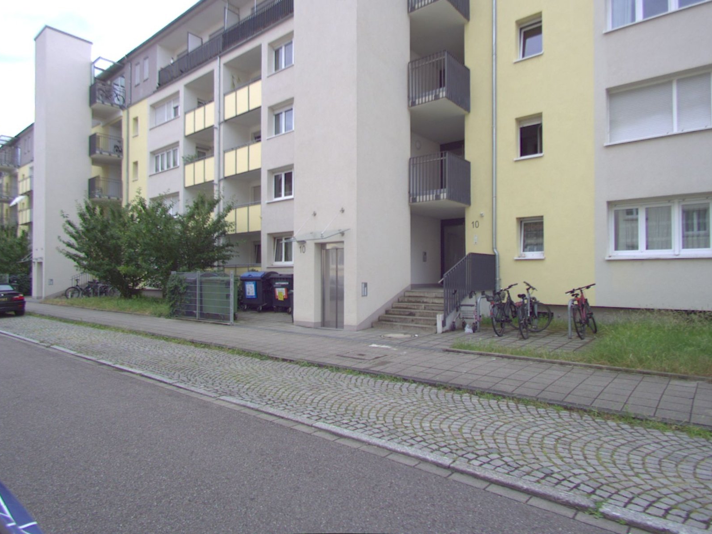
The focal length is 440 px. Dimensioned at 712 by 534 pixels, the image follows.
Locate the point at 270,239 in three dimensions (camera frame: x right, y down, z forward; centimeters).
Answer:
(-382, -119, 1961)

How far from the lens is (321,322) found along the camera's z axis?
39.7ft

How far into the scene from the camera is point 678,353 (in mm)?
6928

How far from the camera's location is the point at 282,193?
1931 centimetres

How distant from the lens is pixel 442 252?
54.7 ft

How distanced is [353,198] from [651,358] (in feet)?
22.8

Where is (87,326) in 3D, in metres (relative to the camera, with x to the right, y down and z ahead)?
(-8.46, 1.84, 13.77)

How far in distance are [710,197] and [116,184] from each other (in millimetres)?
30062

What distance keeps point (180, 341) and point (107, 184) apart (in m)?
25.0

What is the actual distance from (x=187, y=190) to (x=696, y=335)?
22974mm

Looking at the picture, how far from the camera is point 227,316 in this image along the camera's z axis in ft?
43.3

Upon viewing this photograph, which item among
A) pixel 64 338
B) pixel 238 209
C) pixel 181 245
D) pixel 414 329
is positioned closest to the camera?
pixel 414 329

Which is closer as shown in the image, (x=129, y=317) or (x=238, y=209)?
(x=129, y=317)

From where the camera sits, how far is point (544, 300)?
1209cm

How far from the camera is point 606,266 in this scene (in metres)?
11.2

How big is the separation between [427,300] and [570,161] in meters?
5.13

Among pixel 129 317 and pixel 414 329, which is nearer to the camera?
pixel 414 329

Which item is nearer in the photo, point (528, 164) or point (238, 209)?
point (528, 164)

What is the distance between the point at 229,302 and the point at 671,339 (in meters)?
10.7

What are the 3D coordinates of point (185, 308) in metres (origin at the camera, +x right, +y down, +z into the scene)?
(-5.54, 1.32, 14.30)

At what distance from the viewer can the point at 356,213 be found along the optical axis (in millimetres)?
11114

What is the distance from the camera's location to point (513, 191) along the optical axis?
41.6 feet

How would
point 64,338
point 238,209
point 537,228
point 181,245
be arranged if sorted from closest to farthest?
point 64,338
point 537,228
point 181,245
point 238,209
